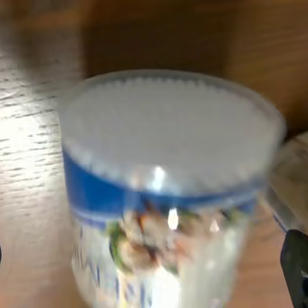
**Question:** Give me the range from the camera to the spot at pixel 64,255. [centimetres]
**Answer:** 19.1 cm

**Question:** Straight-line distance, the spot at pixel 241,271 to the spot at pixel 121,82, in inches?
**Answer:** 8.5 in

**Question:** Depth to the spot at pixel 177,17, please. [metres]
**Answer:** 0.119 m

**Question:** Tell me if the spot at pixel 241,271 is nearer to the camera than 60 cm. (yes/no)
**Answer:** yes

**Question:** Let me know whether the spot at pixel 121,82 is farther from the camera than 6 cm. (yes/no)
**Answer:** yes

